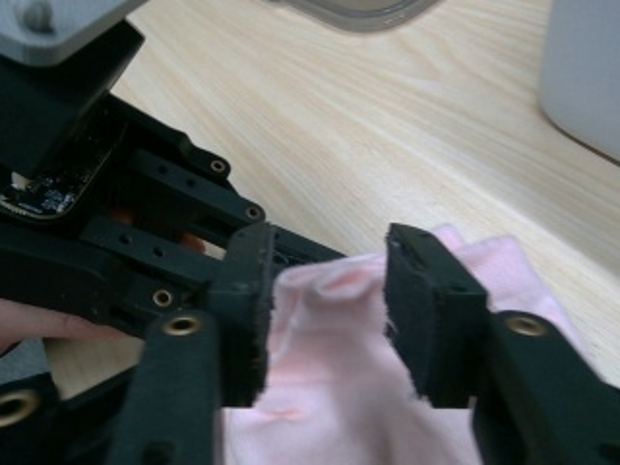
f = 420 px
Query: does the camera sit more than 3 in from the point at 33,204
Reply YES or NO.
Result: YES
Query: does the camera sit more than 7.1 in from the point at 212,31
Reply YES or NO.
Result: YES
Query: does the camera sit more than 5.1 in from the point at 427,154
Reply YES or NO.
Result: YES
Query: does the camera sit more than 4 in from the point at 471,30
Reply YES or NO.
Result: YES
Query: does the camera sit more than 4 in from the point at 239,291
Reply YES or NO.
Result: NO
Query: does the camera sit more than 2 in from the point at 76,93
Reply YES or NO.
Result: YES
